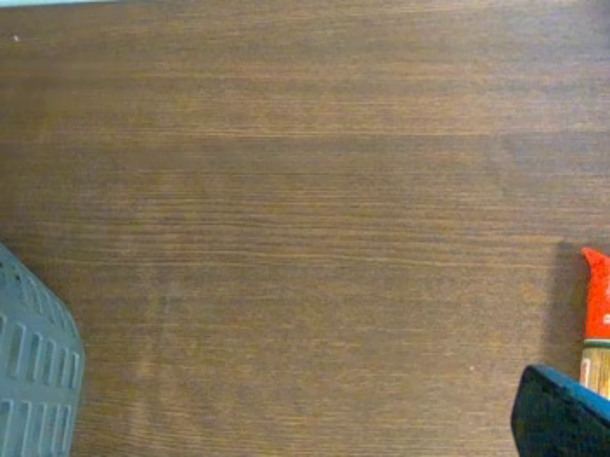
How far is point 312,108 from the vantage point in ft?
1.509

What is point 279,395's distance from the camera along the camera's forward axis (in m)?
0.385

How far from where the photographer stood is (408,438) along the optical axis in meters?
0.376

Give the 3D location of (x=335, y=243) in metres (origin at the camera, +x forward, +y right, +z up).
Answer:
(0.421, 0.021, -0.010)

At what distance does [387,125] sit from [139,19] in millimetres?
245

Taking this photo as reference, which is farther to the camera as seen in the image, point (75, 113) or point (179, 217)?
point (75, 113)

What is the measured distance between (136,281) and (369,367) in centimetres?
17.9

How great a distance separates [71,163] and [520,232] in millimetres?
351

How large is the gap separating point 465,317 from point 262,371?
0.144m

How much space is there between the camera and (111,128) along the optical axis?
456 mm

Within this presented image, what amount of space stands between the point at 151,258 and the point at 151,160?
0.084 metres

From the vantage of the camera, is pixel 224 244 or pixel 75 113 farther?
pixel 75 113

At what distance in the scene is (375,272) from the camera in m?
0.414

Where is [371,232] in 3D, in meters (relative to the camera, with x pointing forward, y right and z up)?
(0.423, 0.048, -0.003)

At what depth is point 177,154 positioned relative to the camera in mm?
447

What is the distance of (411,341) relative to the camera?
15.63 inches

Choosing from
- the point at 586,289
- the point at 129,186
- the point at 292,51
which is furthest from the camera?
the point at 292,51

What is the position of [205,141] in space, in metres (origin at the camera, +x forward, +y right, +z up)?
(0.451, -0.082, 0.071)

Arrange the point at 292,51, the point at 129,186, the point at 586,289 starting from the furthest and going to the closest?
the point at 292,51 → the point at 129,186 → the point at 586,289

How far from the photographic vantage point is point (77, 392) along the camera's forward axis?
37.1cm

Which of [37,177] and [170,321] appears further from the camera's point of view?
[37,177]

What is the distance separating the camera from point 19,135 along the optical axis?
1.497ft

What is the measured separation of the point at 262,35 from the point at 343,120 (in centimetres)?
11.0
